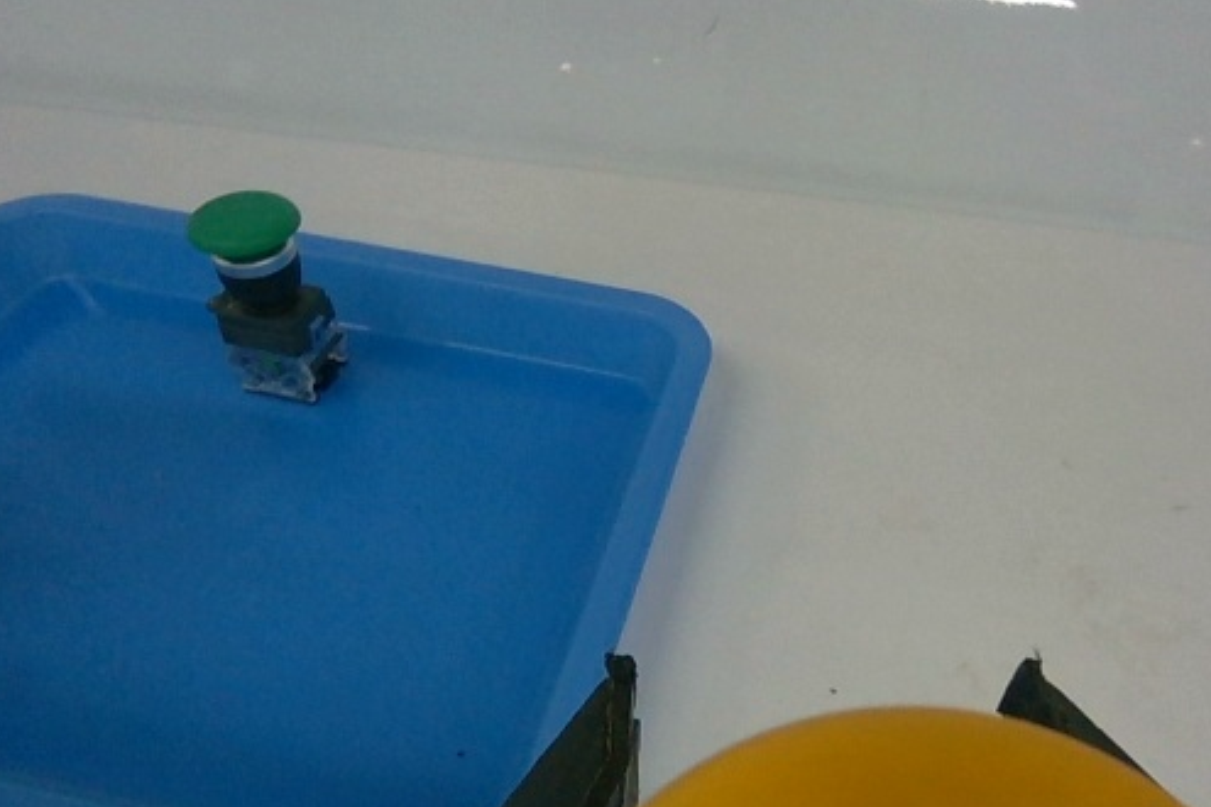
**Let's figure out how wide the green button @ (x=240, y=226) is. Give it in cm. No need to be exact.**
Roughly 4 cm

**i need the depth for the tray @ (x=258, y=637)
Give it in cm. No need to be exact.**
Roughly 31 cm

**What's the depth of the green button @ (x=240, y=226) in this frame? Give it in cm. No need to be exact.**
Roughly 34 cm

